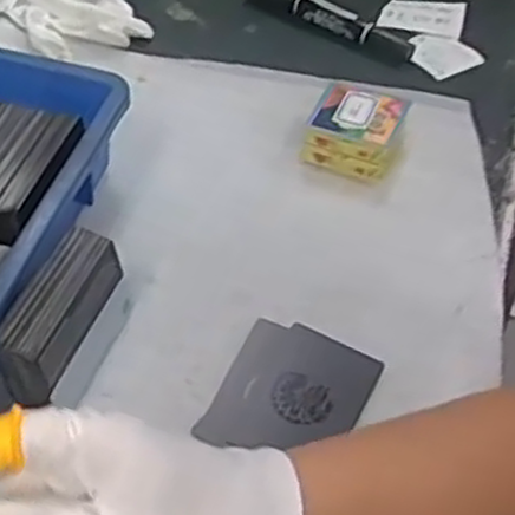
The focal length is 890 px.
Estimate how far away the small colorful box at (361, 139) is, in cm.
57.4
